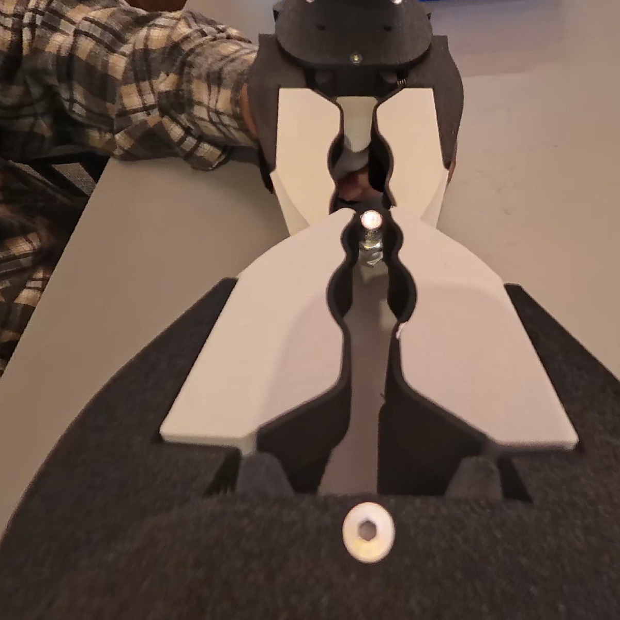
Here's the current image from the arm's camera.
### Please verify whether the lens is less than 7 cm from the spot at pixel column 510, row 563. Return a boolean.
True

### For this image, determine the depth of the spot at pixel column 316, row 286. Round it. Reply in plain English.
Looks like 9 cm.

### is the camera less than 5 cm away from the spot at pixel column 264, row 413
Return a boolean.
False

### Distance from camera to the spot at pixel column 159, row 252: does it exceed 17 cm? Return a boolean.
True

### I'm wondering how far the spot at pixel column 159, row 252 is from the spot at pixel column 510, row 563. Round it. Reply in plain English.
The distance is about 31 cm.

